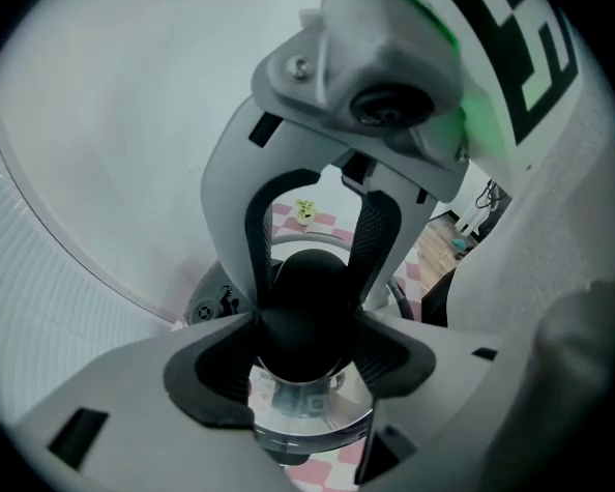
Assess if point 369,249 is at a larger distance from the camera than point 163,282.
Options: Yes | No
No
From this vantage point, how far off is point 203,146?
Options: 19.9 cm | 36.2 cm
36.2 cm
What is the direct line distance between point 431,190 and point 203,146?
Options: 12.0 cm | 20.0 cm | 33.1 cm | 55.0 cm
55.0 cm
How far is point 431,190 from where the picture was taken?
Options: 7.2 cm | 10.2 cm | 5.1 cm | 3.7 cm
7.2 cm
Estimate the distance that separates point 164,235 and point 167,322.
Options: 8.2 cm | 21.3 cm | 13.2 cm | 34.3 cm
34.3 cm
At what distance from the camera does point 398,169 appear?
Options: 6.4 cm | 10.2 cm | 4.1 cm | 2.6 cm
6.4 cm
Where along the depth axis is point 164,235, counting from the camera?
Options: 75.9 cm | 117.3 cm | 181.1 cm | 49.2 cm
49.2 cm
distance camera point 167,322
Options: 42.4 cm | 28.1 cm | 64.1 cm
42.4 cm
